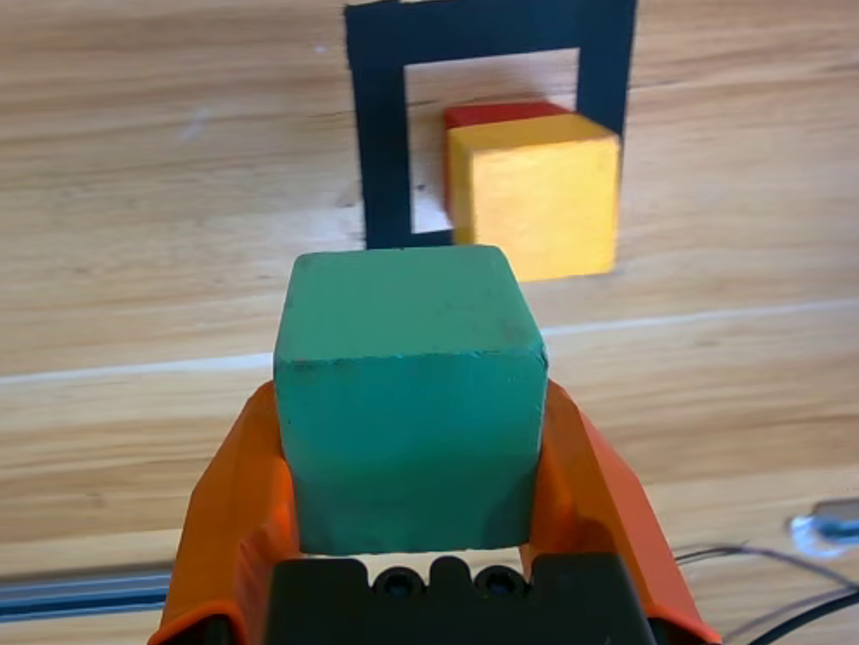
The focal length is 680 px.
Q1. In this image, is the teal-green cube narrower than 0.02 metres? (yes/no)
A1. No.

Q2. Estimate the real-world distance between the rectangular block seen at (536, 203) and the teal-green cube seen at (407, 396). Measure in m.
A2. 0.103 metres.

